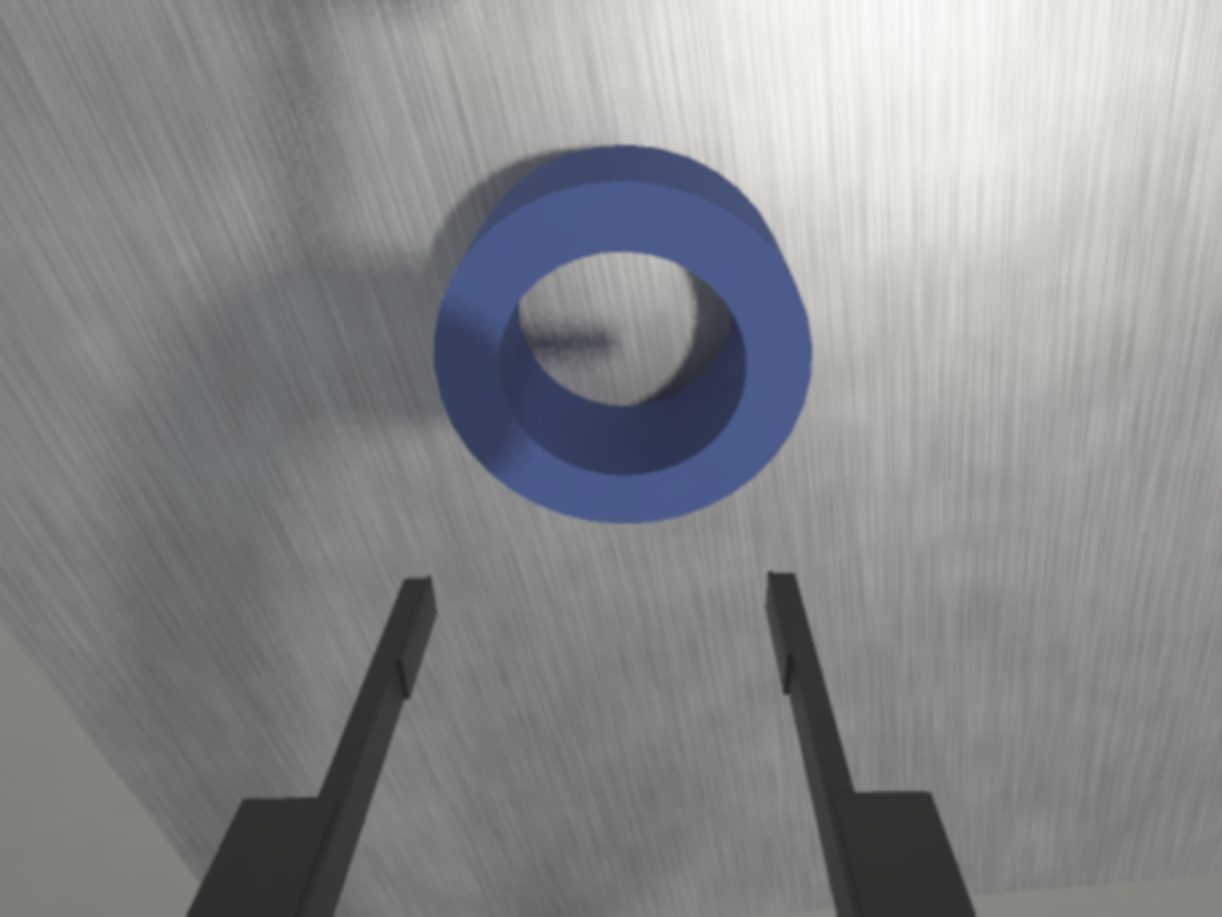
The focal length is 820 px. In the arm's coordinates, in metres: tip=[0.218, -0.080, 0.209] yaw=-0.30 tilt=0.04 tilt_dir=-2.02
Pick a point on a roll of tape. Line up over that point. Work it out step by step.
Roll of tape: pixel (599, 439)
Going straight down, the gripper lands at: (617, 324)
Error right in the image ≈ -0.007 m
Error up in the image ≈ -0.032 m
Image right, in the arm's axes = (cos(yaw), sin(yaw)) = (cos(-0.30), sin(-0.30)) = (0.955, -0.296)
Image up, in the arm's axes = (-sin(yaw), cos(yaw)) = (0.296, 0.955)
Move = error right × image right + error up × image up = -0.007 × (0.955, -0.296) + (-0.032) × (0.296, 0.955) = (-0.016, -0.028) m
Target = tip + move = (0.218, -0.080) + (-0.016, -0.028) = (0.202, -0.108) m
Length of the move = √((-0.016)² + (-0.028)²) = 0.032 m
Lined up to begin with (within 0.02 m)? 0.032 ≥ 0.02, so no
